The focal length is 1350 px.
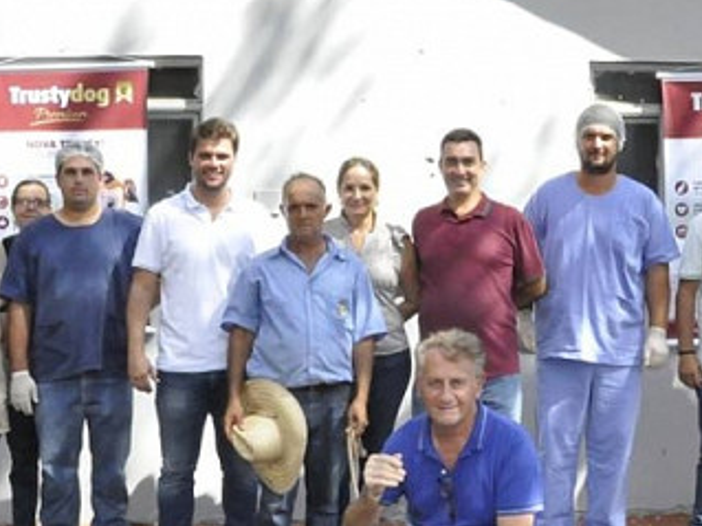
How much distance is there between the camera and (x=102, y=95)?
24.2 ft

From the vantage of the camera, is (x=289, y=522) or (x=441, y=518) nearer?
(x=441, y=518)

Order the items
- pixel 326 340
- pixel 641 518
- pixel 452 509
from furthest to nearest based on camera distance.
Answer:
pixel 641 518 > pixel 326 340 > pixel 452 509

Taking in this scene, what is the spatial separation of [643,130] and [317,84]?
184cm

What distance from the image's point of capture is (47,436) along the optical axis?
5991 millimetres

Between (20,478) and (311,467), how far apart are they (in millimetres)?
1616

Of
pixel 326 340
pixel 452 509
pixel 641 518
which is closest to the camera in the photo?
pixel 452 509

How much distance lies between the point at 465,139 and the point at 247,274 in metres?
1.16

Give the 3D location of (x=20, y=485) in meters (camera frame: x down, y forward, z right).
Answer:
(1.07, 6.43, -1.58)

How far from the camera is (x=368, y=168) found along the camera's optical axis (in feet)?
20.0

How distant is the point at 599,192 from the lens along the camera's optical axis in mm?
6299

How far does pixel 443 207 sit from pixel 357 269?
2.06 feet

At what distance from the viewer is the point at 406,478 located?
4.51 m

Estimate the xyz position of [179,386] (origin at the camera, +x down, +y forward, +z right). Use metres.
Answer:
(0.54, 5.85, -0.75)

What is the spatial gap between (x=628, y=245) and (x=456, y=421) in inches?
87.9

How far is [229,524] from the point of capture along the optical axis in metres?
6.03

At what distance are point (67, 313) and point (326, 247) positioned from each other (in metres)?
1.20

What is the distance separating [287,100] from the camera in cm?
737

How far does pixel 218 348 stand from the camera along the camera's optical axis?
19.2 ft

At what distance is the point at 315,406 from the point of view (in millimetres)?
5629

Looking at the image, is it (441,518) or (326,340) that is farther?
(326,340)

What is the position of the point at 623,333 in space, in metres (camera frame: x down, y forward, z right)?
(0.33, 6.29, 1.27)

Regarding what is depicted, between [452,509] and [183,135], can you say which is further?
[183,135]
